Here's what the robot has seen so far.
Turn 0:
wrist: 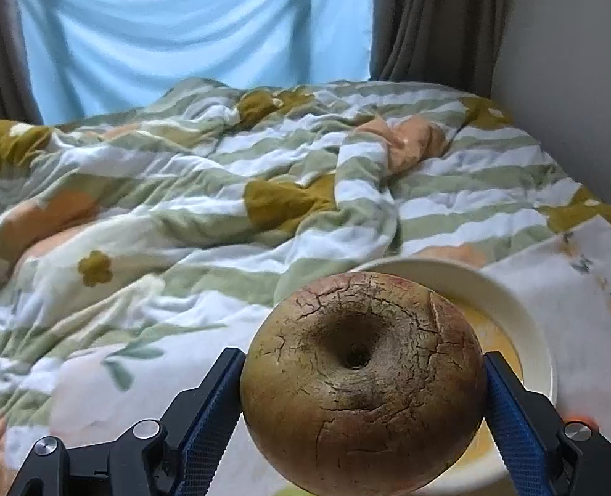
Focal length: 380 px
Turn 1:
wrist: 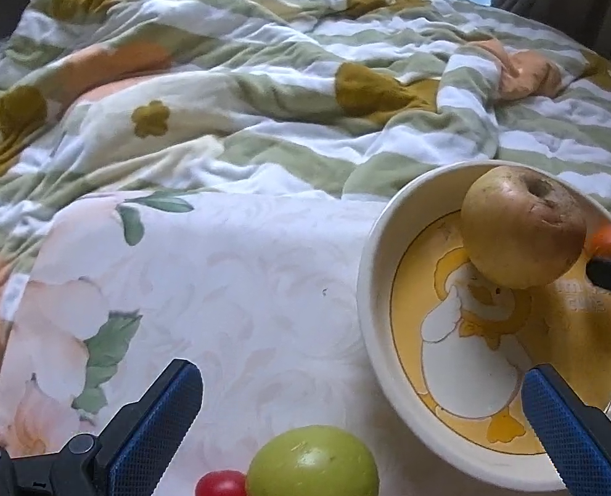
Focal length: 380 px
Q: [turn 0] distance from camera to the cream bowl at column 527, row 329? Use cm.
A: About 26.9 centimetres
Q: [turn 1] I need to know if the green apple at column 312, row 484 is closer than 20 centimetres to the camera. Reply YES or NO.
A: YES
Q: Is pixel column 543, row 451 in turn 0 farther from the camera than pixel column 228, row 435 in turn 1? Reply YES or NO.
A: NO
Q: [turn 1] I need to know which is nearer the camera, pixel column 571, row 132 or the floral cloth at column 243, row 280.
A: The floral cloth at column 243, row 280
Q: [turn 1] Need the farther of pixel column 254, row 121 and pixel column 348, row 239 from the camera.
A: Pixel column 254, row 121
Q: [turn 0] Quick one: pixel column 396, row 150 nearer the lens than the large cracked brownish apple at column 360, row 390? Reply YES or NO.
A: NO
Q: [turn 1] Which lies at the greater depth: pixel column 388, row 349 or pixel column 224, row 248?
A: Pixel column 224, row 248
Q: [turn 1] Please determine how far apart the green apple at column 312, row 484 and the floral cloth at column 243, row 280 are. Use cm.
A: About 12.7 centimetres
